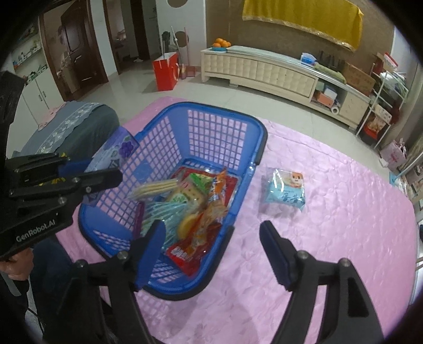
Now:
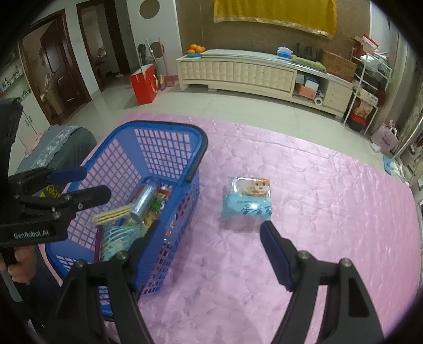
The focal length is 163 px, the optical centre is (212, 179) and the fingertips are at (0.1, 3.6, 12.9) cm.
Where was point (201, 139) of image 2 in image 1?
[263, 130]
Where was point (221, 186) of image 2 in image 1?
[259, 175]
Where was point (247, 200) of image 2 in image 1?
[285, 189]
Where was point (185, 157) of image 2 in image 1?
[236, 144]
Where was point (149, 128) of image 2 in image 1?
[206, 111]
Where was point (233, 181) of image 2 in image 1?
[274, 172]
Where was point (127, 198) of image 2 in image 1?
[166, 177]
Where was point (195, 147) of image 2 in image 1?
[258, 137]
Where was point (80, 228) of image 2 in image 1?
[118, 201]
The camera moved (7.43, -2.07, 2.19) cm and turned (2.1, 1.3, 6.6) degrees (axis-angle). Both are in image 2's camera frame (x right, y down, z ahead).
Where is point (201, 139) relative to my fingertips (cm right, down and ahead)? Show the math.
Match in image 1: (263, 130)
Lens distortion: small
Corrected for the turn = (263, 130) rotated by (-2.1, -1.3, -6.6) degrees = (253, 132)
Shift in x = 253 - 201 = 52 px
Pixels from centre = 253 - 212 = 41 px
Depth = (focal length · move right - pixels from centre · move ahead) / shift = (163 · 7.43 - 41 · 2.19) / 52 = (1211.09 - 89.79) / 52 = 1121.3 / 52 = 21.6 cm
Right of the camera ≈ -1.4 cm
Down from the camera ≈ -5.5 cm
Offset = (right, down, depth) - fingertips = (-1.4, -5.5, 21.6) - (0.1, 3.6, 12.9) = (-1.5, -9.1, 8.7) cm
Between the fingers? no
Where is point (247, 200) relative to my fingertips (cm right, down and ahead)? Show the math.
Match in image 1: (285, 189)
Lens distortion: too large to triangulate
Depth by eye ≈ 25.6 cm
Right of the camera = (x - centre x) · depth / focal length = (247 - 212) · 25.6 / 163 = 5.5 cm
Down from the camera = (y - centre y) · depth / focal length = (200 - 179) · 25.6 / 163 = 3.3 cm
Offset = (right, down, depth) - fingertips = (5.5, 3.3, 25.6) - (0.1, 3.6, 12.9) = (5.4, -0.3, 12.7) cm
Between the fingers? no
